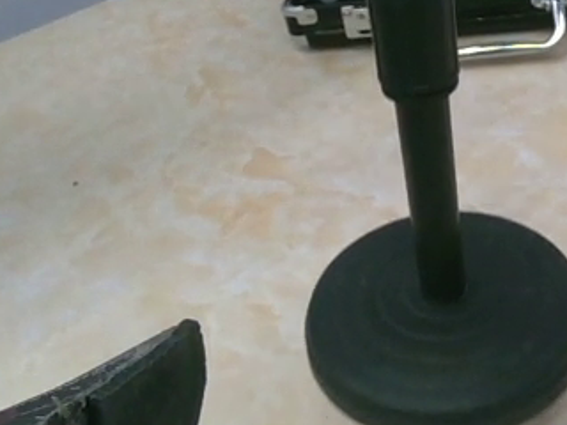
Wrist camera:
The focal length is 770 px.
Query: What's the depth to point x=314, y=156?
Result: about 49.0 centimetres
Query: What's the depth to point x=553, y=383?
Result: about 25.0 centimetres
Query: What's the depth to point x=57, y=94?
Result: about 62.2 centimetres
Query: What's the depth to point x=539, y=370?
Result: about 25.1 centimetres
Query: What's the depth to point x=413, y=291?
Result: about 28.6 centimetres
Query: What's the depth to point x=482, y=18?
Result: about 54.0 centimetres
